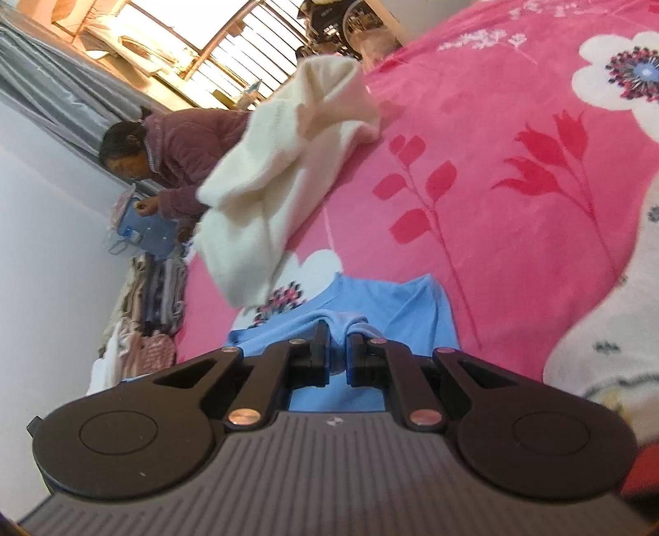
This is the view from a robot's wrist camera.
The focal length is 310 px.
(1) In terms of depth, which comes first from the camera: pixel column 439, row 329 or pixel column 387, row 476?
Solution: Pixel column 387, row 476
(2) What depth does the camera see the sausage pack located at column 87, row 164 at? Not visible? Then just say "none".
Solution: none
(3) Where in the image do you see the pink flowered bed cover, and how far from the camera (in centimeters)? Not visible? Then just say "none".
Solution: column 515, row 173, 27.2 cm
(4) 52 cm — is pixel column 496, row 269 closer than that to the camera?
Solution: Yes
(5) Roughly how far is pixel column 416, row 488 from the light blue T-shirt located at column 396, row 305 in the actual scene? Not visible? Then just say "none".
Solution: About 23.0 cm
